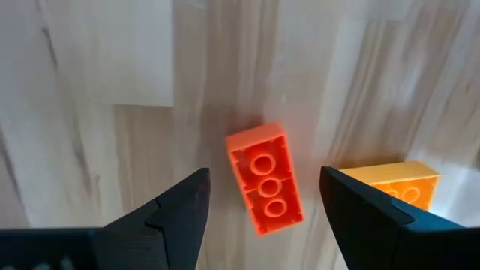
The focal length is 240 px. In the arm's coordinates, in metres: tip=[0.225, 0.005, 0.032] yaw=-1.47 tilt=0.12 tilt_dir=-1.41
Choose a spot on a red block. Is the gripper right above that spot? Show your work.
Red block: at (259, 154)
Spot straight below the gripper: (257, 153)
Gap right in the image ≈ 0.001 m
Gap up in the image ≈ 0.000 m
Image right, in the arm's axes = (cos(yaw), sin(yaw)) = (cos(-1.47), sin(-1.47)) = (0.101, -0.995)
Image up, in the arm's axes = (-sin(yaw), cos(yaw)) = (0.995, 0.101)
Move = gap right * image right + gap up * image up = 0.001 * (0.101, -0.995) + 0.000 * (0.995, 0.101) = (0.000, -0.001) m
Target = tip + move = (0.225, 0.005) + (0.000, -0.001) = (0.225, 0.004) m
Distance to move = sqrt(0.000^2 + (-0.001)^2) = 0.001 m
Lined up (within 0.02 m)? 0.001 < 0.02, so yes
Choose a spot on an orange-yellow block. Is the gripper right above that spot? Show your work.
Orange-yellow block: at (406, 179)
Spot straight below the gripper: (257, 153)
Gap right in the image ≈ 0.101 m
Gap up in the image ≈ -0.026 m
Image right, in the arm's axes = (cos(yaw), sin(yaw)) = (cos(-1.47), sin(-1.47)) = (0.101, -0.995)
Image up, in the arm's axes = (-sin(yaw), cos(yaw)) = (0.995, 0.101)
Move = gap right * image right + gap up * image up = 0.101 * (0.101, -0.995) + (-0.026) * (0.995, 0.101) = (-0.016, -0.103) m
Target = tip + move = (0.225, 0.005) + (-0.016, -0.103) = (0.209, -0.098) m
Distance to move = sqrt((-0.016)^2 + (-0.103)^2) = 0.104 m
Lined up (within 0.02 m)? 0.104 >= 0.02, so no
